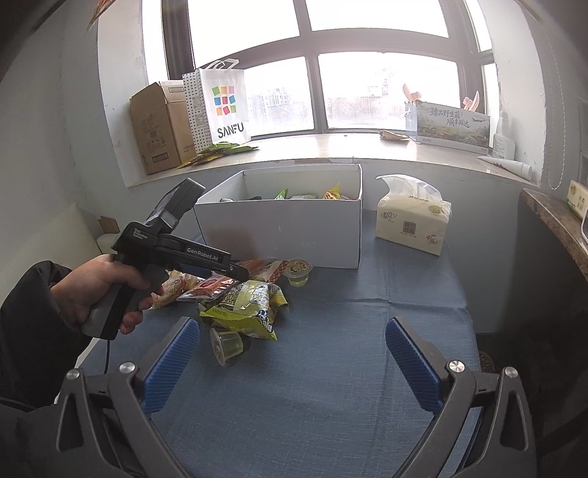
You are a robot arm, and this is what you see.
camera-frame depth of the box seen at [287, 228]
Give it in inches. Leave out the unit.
13.8
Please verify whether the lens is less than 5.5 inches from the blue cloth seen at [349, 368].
no
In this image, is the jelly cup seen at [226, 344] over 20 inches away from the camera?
no
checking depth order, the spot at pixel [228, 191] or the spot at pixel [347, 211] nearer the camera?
spot at pixel [347, 211]
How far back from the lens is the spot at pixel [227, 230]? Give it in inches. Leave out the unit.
15.3
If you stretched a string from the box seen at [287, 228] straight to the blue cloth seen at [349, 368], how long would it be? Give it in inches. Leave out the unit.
8.7
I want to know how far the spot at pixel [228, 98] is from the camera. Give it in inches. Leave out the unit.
32.4
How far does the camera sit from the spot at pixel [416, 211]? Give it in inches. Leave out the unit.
13.4
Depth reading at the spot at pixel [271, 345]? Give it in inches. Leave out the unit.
10.5
